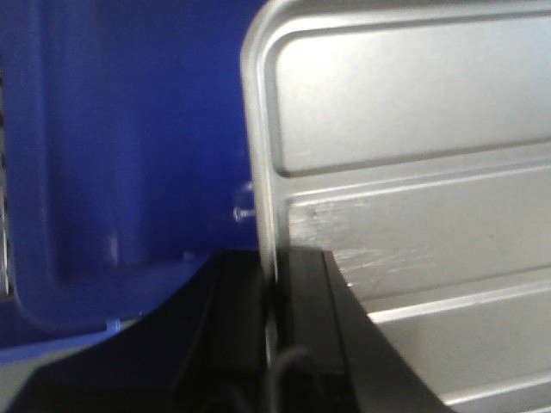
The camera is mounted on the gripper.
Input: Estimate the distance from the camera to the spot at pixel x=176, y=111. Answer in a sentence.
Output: The distance from the camera to the spot at pixel x=176, y=111 is 12.7 inches.
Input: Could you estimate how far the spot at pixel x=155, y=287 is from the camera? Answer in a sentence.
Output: In this image, the depth of the spot at pixel x=155, y=287 is roughly 7.7 inches.
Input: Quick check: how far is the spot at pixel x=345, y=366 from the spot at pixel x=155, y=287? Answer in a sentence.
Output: The real-world distance between the spot at pixel x=345, y=366 and the spot at pixel x=155, y=287 is approximately 5.7 inches.
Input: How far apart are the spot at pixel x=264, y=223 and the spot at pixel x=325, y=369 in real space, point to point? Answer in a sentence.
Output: The Euclidean distance from the spot at pixel x=264, y=223 to the spot at pixel x=325, y=369 measures 2.1 inches.
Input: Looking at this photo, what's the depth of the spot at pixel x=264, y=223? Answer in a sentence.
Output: The z-distance from the camera to the spot at pixel x=264, y=223 is 4.6 inches.
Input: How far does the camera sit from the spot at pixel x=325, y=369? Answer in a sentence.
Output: The distance from the camera to the spot at pixel x=325, y=369 is 2.6 inches.
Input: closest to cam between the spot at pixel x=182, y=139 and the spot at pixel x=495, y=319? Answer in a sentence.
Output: Measured from the camera, the closer of the spot at pixel x=182, y=139 and the spot at pixel x=495, y=319 is the spot at pixel x=495, y=319.
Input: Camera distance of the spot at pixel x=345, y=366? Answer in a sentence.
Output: The depth at the spot at pixel x=345, y=366 is 2.6 inches.
